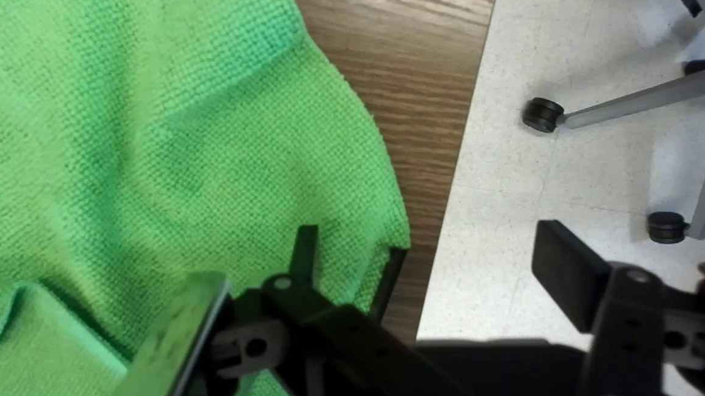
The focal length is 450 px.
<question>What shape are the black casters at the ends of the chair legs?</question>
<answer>Round, like short cylinders</answer>
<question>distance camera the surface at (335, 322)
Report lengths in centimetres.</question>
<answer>9.5 centimeters</answer>
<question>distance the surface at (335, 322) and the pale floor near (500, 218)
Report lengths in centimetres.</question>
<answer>90.3 centimeters</answer>
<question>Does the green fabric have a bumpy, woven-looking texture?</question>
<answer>Yes, it does</answer>
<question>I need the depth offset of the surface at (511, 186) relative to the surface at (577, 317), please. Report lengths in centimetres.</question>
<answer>78.6 centimeters</answer>
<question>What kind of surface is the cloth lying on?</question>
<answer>A brown wood-grain tabletop</answer>
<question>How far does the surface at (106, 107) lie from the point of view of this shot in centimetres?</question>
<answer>16.1 centimeters</answer>
